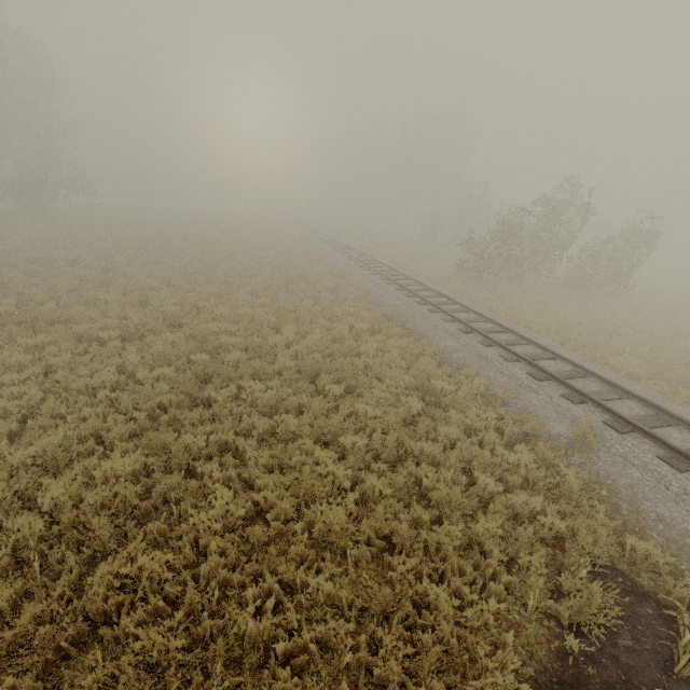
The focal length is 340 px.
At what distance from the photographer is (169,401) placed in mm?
8180

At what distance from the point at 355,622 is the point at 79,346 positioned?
10573 mm

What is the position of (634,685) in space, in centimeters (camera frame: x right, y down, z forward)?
(354, 416, 422)

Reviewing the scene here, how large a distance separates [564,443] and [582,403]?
1.96 metres

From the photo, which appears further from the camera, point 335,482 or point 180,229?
point 180,229

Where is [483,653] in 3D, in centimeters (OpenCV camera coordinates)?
(158, 351, 393)

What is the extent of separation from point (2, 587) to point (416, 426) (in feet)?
23.7

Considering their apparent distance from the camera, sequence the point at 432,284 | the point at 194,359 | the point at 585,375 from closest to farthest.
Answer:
1. the point at 194,359
2. the point at 585,375
3. the point at 432,284

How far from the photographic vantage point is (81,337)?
422 inches

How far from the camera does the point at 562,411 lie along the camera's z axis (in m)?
8.83

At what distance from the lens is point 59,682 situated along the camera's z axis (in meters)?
3.74

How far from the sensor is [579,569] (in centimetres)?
541

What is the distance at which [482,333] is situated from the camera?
12.9 meters

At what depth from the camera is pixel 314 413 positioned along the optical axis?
327 inches

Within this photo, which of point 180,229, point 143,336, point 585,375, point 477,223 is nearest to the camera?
point 585,375

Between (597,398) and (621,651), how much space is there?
249 inches

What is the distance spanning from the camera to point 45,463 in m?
6.00

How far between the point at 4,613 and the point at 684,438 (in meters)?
12.7

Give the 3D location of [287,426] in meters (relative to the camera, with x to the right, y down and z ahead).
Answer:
(-1.27, 1.79, 7.57)

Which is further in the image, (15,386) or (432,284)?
(432,284)

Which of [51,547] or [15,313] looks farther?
[15,313]
